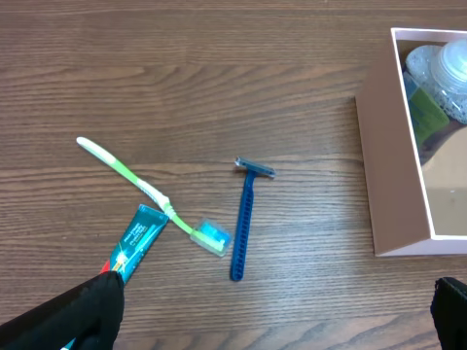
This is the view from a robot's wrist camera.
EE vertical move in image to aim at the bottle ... Up.
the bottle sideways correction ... Right: 5 in.
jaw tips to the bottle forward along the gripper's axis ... 8 in.
